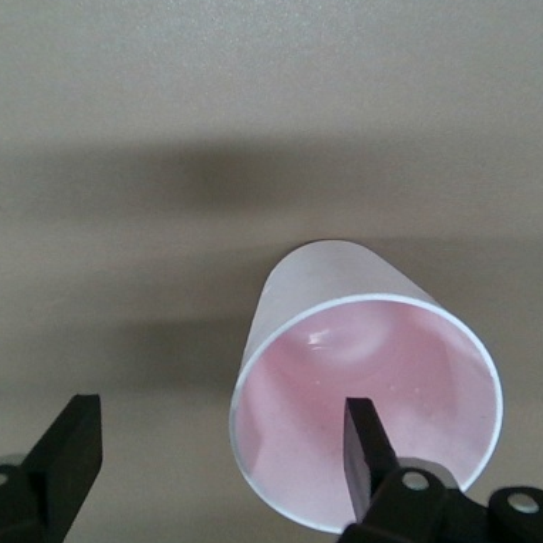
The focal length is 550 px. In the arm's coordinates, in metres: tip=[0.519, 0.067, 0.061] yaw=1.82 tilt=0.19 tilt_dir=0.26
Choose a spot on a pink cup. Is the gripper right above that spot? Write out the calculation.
Pink cup: at (424, 384)
Where the gripper would land: (232, 315)
Gap right in the image ≈ 0.068 m
Gap up in the image ≈ -0.007 m
Image right, in the arm's axes = (cos(yaw), sin(yaw)) = (cos(1.82), sin(1.82)) = (-0.247, 0.969)
Image up, in the arm's axes = (-sin(yaw), cos(yaw)) = (-0.969, -0.247)
Move = gap right × image right + gap up × image up = 0.068 × (-0.247, 0.969) + (-0.007) × (-0.969, -0.247) = (-0.010, 0.068) m
New position = tip + move = (0.519, 0.067) + (-0.010, 0.068) = (0.509, 0.135) m
Distance to move = √((-0.010)² + 0.068²) = 0.069 m
Lined up (within 0.02 m)? 0.069 ≥ 0.02, so no
